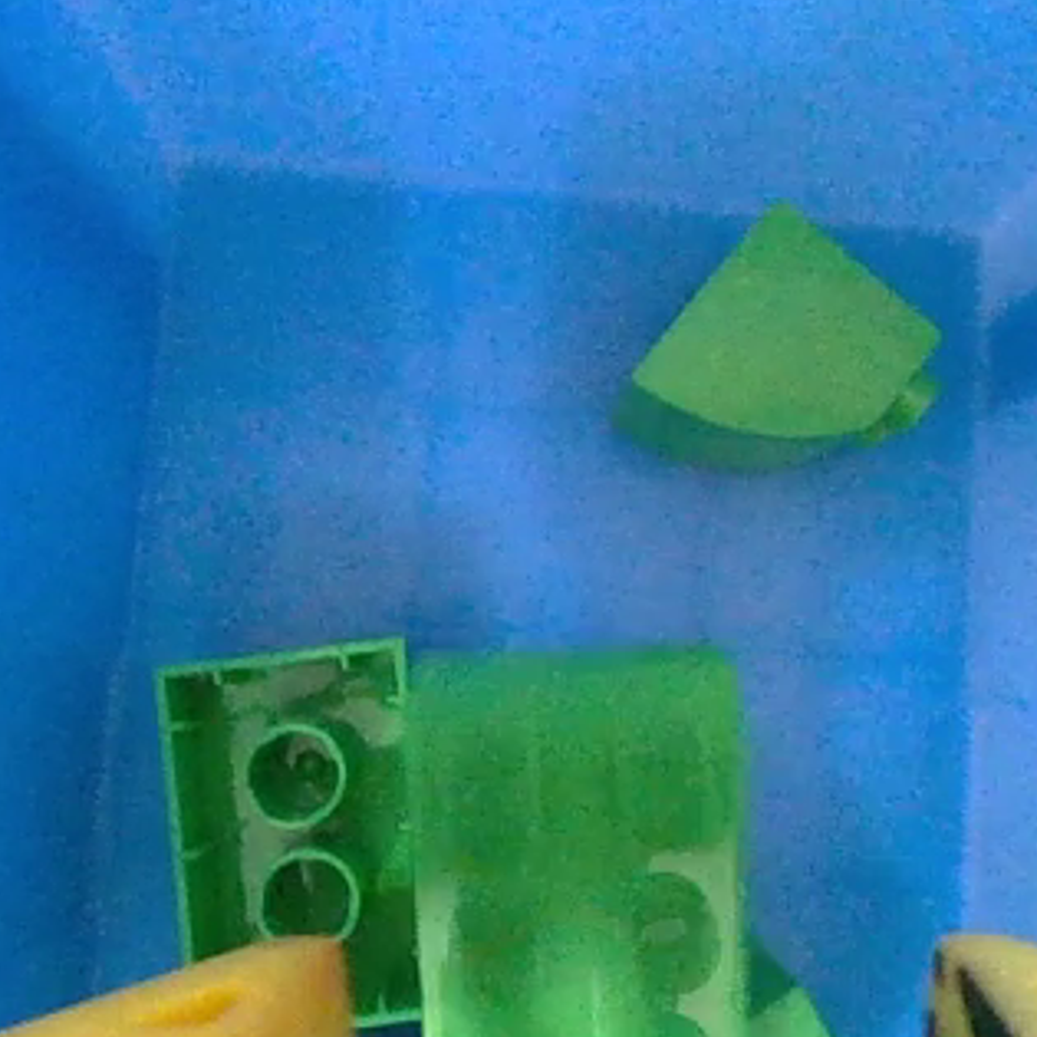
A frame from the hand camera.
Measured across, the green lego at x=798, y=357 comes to 2.9 centimeters.
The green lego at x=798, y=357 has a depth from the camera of 17.0 centimeters.
